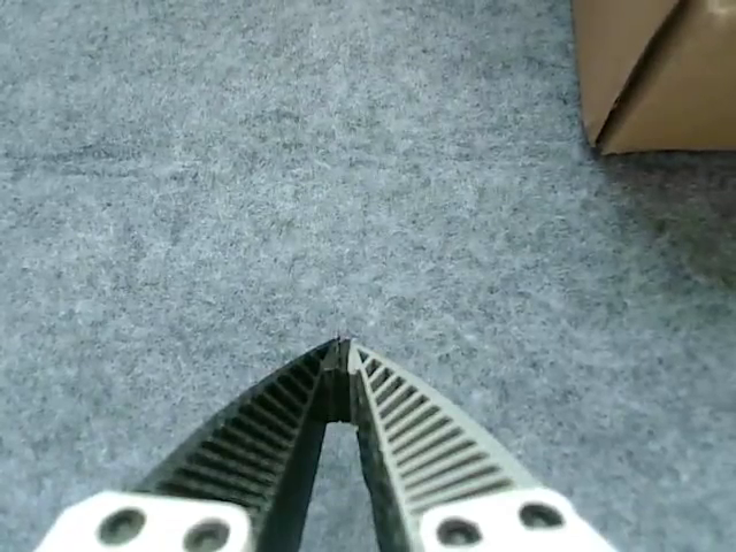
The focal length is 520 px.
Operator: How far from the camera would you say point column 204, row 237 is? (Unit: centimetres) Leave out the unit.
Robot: 15.8
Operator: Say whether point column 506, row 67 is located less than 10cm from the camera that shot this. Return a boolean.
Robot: False
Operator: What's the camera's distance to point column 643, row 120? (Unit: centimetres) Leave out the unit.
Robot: 13.0
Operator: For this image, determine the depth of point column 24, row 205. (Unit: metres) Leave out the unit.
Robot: 0.170
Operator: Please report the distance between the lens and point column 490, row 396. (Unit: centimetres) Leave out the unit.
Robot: 13.7
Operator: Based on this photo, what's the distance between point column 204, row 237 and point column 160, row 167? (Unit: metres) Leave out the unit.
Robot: 0.030
